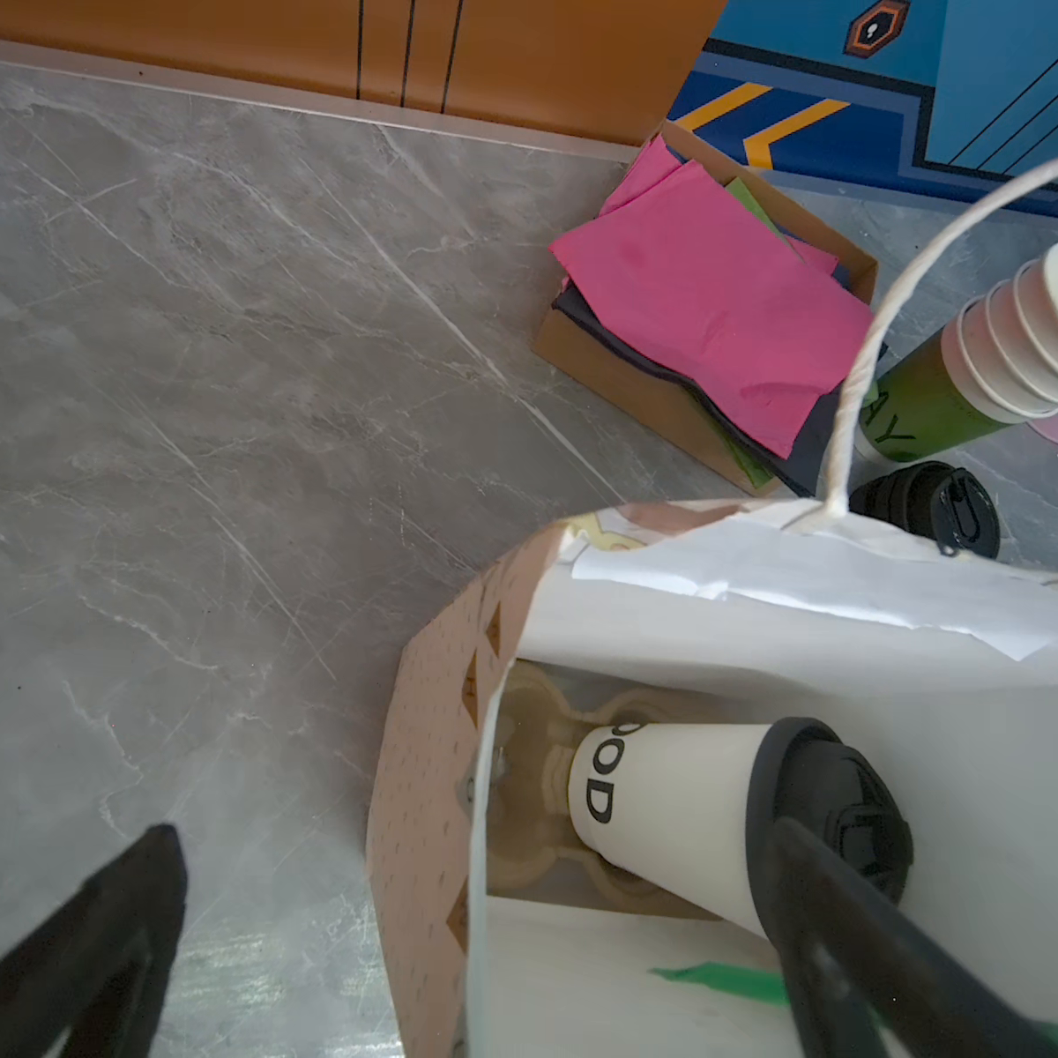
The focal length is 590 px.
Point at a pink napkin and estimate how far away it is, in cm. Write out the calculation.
Position in the image: (695, 284)
Endpoints: (611, 210), (825, 392)
Apparent size = sqrt((825 - 611)^2 + (392 - 210)^2) = 281 px
Physical size: about 20.3 cm
Distance from the camera = focal length * physical size / apparent size = 590 * 20.3 / 281 = 42.6 cm
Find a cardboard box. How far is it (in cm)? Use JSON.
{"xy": [560, 346], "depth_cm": 42.8}
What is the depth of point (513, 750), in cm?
33.4
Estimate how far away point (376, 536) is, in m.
0.38
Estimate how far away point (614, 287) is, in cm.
40.7
